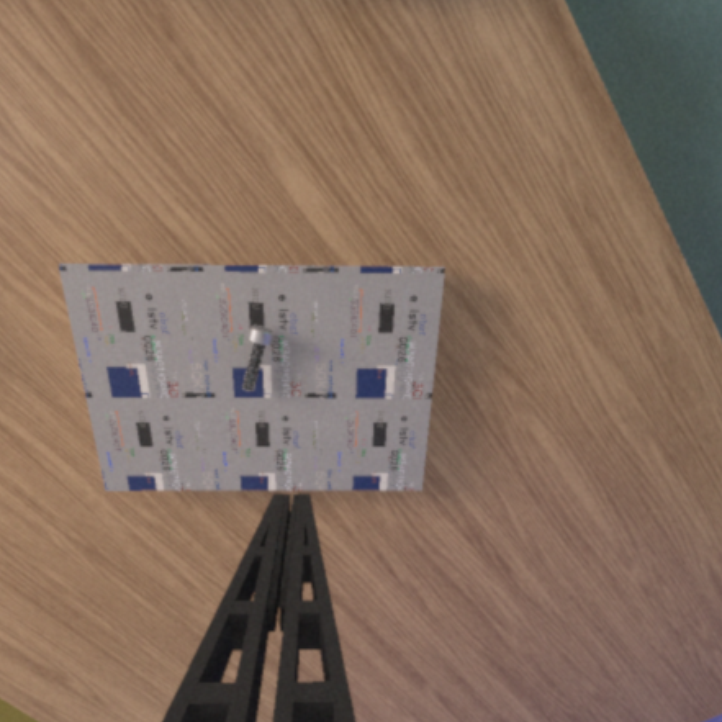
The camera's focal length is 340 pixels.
Tell me how far into the scene the bolt located at (256, 356) sits, measured from the camera. (in centimetres) Use a full sentence. -> The distance between the camera and the bolt located at (256, 356) comes out to 20.1 cm.
Can you tell if the spot at (195, 604) is closer to the camera than the spot at (117, 40)? -> No
distance from the spot at (660, 614) to the spot at (117, 40)? (in centimetres) Use a full sentence. -> Taking depth into account, the spot at (660, 614) and the spot at (117, 40) are 59.9 cm apart.
Depth reading at the book located at (305, 397)? (in centimetres) Use a full sentence. -> Seen from the camera, the book located at (305, 397) lies at a depth of 22.4 cm.
Which object has the greater depth, the spot at (449, 61) or the spot at (426, 670)? Use a full sentence. -> Out of the spot at (449, 61) and the spot at (426, 670), the one further from the camera is the spot at (426, 670).
Now find how far the book located at (305, 397) is from the bolt located at (256, 356). (in centimetres) Use a full sentence. -> Going straight from the bolt located at (256, 356) to the book located at (305, 397) covers 4.4 cm.
